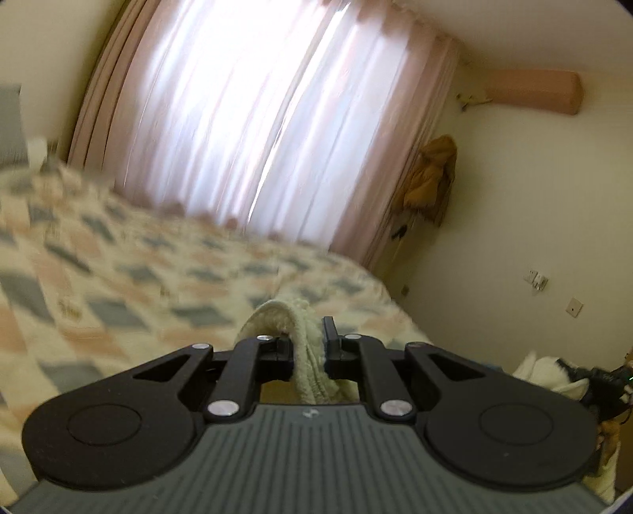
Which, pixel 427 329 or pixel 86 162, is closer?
pixel 86 162

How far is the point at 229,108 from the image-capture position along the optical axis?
1.77m

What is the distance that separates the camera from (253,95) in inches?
69.81

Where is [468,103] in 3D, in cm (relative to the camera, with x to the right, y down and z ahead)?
(148.4, -139.0, 221.6)

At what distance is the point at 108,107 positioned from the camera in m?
1.48

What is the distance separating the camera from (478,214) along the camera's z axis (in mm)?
2039

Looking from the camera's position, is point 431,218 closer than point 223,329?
No

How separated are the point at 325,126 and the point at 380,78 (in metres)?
0.62

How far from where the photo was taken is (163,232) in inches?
47.44

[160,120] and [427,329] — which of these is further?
[427,329]

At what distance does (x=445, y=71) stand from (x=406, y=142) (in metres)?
0.78

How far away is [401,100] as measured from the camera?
2.06 metres

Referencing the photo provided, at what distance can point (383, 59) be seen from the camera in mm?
1886

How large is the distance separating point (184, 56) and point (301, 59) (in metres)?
0.82

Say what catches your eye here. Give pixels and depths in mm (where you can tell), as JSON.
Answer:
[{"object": "cream fleece garment", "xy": [292, 316]}, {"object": "patchwork bedspread", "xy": [118, 285], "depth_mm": 754}, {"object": "mustard-coloured coat", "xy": [431, 178], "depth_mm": 2046}, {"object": "pink curtain", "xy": [276, 118], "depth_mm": 1867}]

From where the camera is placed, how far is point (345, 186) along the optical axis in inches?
88.00

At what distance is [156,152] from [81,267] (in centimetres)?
131.9

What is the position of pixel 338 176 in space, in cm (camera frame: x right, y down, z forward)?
(21.7, -56.9, 219.2)
